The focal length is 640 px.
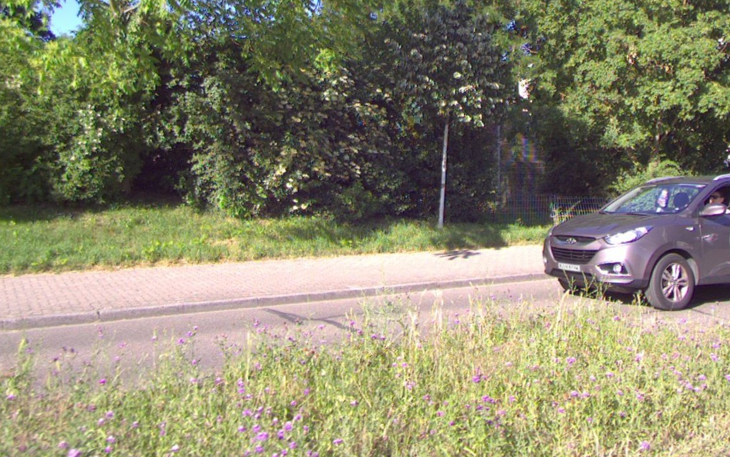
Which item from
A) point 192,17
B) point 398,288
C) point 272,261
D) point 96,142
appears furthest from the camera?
point 96,142

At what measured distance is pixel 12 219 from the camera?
11992 mm

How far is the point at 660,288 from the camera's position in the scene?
9635 mm

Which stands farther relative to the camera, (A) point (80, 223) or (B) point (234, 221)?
(B) point (234, 221)

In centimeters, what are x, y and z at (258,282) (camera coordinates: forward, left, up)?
(942, 156, -74)

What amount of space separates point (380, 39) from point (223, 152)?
5569 millimetres

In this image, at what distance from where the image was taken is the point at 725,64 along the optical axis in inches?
833

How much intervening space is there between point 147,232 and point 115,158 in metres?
1.89

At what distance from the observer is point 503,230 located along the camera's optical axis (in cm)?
1551

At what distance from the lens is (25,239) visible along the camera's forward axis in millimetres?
11212

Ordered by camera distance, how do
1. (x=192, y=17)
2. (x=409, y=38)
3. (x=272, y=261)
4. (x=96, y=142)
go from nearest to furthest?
(x=272, y=261)
(x=192, y=17)
(x=96, y=142)
(x=409, y=38)

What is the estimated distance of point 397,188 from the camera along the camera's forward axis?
16.5 meters

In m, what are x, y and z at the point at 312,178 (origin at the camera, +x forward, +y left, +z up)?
(14.53, 1.20, 1.11)

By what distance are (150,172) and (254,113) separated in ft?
9.81

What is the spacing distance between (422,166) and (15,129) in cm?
980

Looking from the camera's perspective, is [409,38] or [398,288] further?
[409,38]

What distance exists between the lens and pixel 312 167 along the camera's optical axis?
568 inches

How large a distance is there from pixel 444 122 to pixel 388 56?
271 centimetres

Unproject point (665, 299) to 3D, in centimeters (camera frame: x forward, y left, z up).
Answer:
(872, -397, -88)

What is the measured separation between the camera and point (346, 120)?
1581 cm

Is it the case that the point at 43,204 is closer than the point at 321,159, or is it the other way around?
the point at 43,204

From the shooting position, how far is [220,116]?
45.4 ft

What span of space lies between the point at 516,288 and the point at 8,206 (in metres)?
9.86
